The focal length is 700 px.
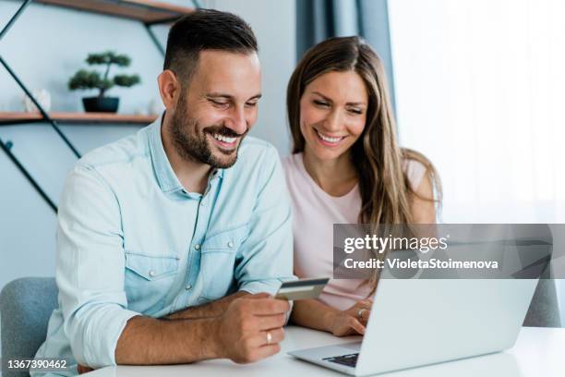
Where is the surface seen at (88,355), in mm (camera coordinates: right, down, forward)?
(-335, 288, 1206)

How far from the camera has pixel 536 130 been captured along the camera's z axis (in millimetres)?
2207

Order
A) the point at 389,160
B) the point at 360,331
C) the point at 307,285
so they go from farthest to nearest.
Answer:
the point at 389,160 → the point at 360,331 → the point at 307,285

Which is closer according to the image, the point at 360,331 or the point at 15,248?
the point at 360,331

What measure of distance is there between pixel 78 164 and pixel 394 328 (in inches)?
27.5

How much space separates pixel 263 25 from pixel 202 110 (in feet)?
5.84

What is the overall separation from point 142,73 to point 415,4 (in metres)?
1.31

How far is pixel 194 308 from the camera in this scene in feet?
4.57

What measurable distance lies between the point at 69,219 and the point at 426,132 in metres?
1.52

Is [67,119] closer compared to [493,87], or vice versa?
[493,87]

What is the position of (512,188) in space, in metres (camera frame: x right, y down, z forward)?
(0.75, 0.00, 2.28)

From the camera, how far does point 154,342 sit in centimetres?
115

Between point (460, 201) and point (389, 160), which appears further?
point (460, 201)

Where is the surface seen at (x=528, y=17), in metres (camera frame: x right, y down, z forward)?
(0.78, -0.54, 2.21)

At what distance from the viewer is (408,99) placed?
253cm

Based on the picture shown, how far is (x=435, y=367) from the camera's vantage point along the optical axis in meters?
1.11

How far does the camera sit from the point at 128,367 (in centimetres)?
116

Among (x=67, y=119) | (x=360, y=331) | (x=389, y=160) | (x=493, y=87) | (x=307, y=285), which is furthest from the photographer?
(x=67, y=119)

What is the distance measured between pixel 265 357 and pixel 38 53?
80.8 inches

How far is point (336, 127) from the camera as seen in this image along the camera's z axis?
1.75m

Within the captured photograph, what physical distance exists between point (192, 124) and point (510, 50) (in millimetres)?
1266

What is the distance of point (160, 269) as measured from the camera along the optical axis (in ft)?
4.67

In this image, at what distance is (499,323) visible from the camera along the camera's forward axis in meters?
1.15
